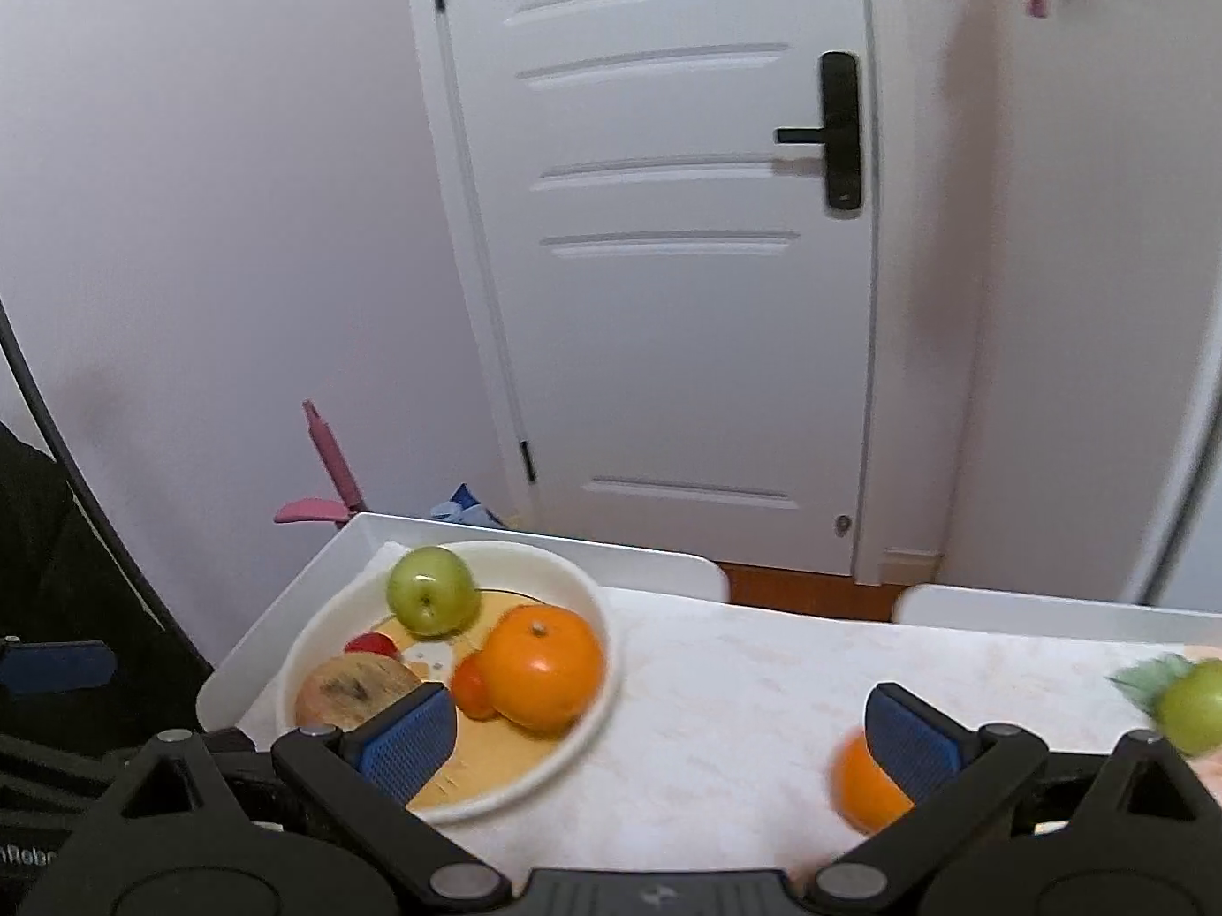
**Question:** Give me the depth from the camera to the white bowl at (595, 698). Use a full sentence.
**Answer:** In this image, the depth of the white bowl at (595, 698) is roughly 31.1 cm.

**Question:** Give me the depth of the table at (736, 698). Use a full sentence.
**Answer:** In this image, the depth of the table at (736, 698) is roughly 34.3 cm.

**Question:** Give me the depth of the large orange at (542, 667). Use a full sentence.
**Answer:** In this image, the depth of the large orange at (542, 667) is roughly 28.8 cm.

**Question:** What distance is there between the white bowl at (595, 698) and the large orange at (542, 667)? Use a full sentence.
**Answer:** The Euclidean distance from the white bowl at (595, 698) to the large orange at (542, 667) measures 3.7 cm.

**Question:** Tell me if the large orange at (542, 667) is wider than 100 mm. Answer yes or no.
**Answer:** No.

